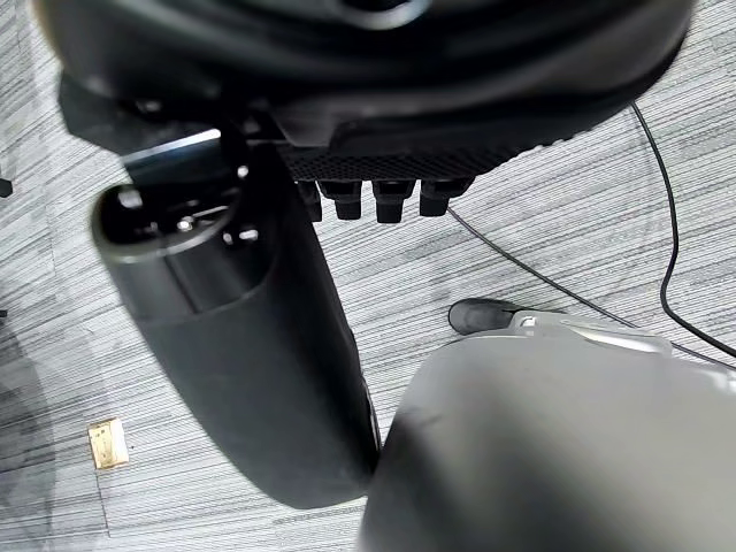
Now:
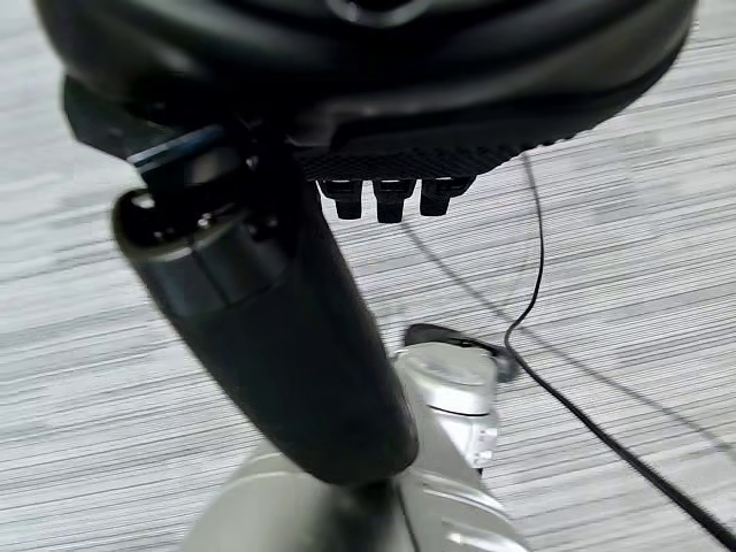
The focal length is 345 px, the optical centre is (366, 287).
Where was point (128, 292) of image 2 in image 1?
hidden
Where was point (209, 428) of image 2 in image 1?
hidden
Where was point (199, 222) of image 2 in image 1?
on the gripper
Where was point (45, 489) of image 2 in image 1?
[171, 464]
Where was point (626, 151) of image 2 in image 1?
[701, 59]
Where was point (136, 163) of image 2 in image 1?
on the gripper
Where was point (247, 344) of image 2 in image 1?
on the gripper
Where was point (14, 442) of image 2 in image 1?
[143, 430]
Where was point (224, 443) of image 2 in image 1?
hidden
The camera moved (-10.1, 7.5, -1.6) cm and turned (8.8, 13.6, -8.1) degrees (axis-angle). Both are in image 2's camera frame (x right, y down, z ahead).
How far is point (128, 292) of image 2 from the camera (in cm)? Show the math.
In image 1: hidden, so can't triangulate
Estimated depth ≈ 68.4 cm
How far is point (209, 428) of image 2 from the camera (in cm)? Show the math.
In image 1: hidden, so can't triangulate
Estimated depth ≈ 63.1 cm
